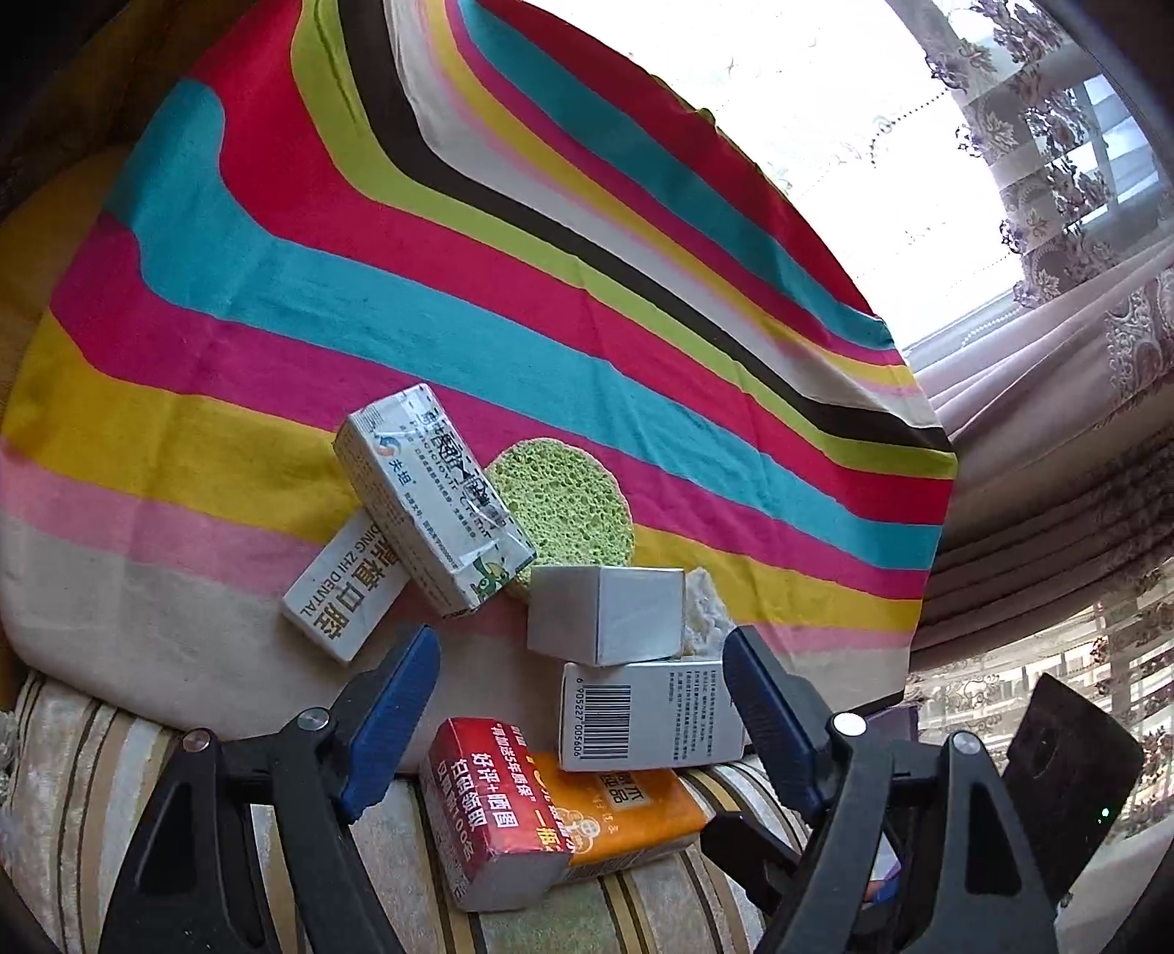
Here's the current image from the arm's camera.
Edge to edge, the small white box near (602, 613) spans 3 cm.
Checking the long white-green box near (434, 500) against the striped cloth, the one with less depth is the long white-green box.
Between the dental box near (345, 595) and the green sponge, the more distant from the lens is the green sponge.
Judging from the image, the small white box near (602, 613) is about 6 cm long.
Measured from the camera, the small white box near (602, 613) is 14 cm away.
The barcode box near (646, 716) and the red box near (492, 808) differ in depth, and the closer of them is the red box.
